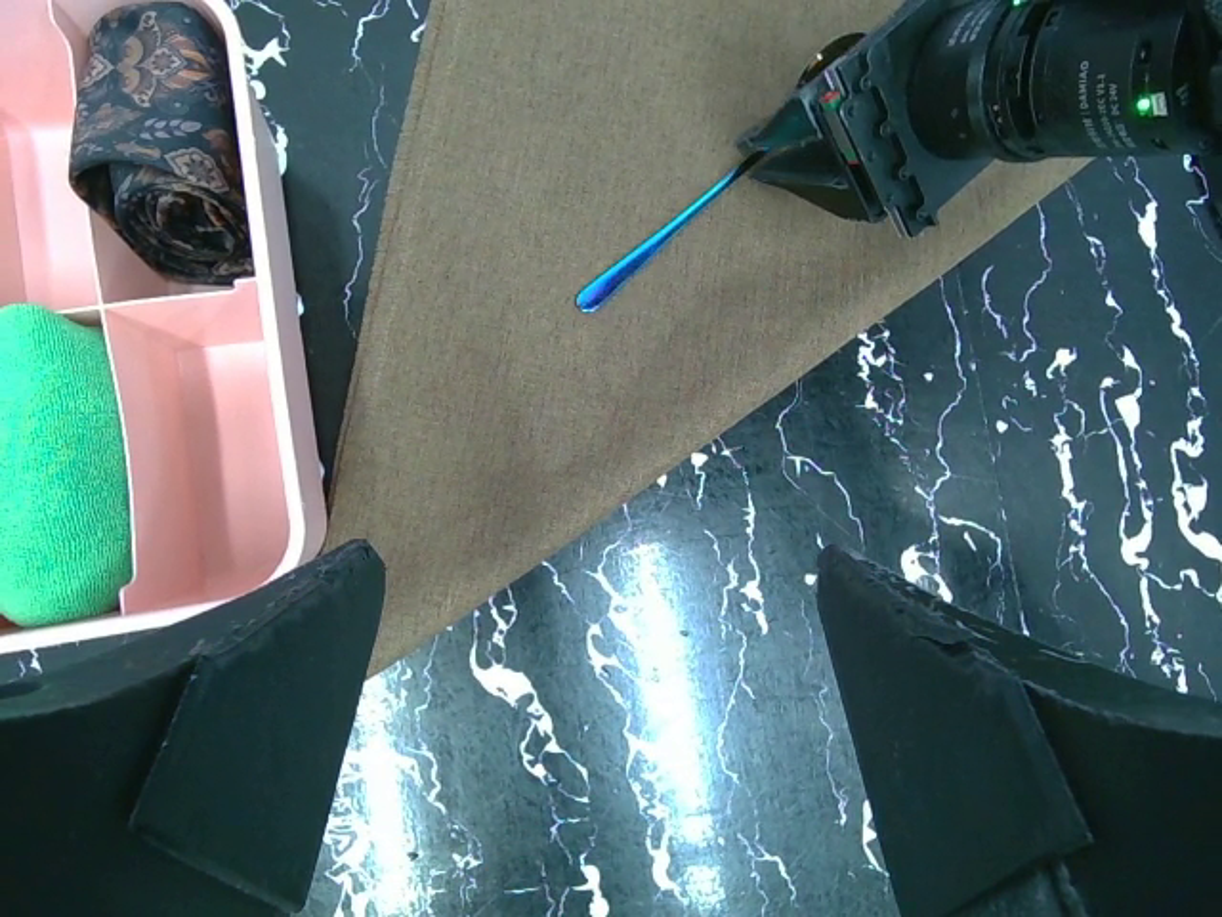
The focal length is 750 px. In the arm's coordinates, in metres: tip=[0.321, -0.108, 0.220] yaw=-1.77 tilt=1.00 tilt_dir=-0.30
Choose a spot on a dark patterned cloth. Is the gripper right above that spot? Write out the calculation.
Dark patterned cloth: at (155, 167)
Where the gripper would land: (539, 559)
Error right in the picture ~ -0.144 m
Error up in the picture ~ 0.134 m
Picture right, in the arm's axes = (cos(yaw), sin(yaw)) = (cos(-1.77), sin(-1.77)) = (-0.198, -0.980)
Picture up, in the arm's axes = (-sin(yaw), cos(yaw)) = (0.980, -0.198)
Move = error right * picture right + error up * picture up = -0.144 * (-0.198, -0.980) + 0.134 * (0.980, -0.198) = (0.160, 0.115) m
Target = tip + move = (0.321, -0.108) + (0.160, 0.115) = (0.481, 0.007) m
Length of the move = sqrt(0.160**2 + 0.115**2) = 0.197 m
Lined up (within 0.02 m)? 0.197 >= 0.02, so no
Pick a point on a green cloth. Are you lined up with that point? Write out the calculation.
Green cloth: at (65, 516)
Where the gripper would land: (539, 559)
Error right in the picture ~ -0.168 m
Error up in the picture ~ 0.012 m
Picture right, in the arm's axes = (cos(yaw), sin(yaw)) = (cos(-1.77), sin(-1.77)) = (-0.198, -0.980)
Picture up, in the arm's axes = (-sin(yaw), cos(yaw)) = (0.980, -0.198)
Move = error right * picture right + error up * picture up = -0.168 * (-0.198, -0.980) + 0.012 * (0.980, -0.198) = (0.045, 0.162) m
Target = tip + move = (0.321, -0.108) + (0.045, 0.162) = (0.366, 0.054) m
Length of the move = sqrt(0.045**2 + 0.162**2) = 0.168 m
Lined up (within 0.02 m)? 0.168 >= 0.02, so no
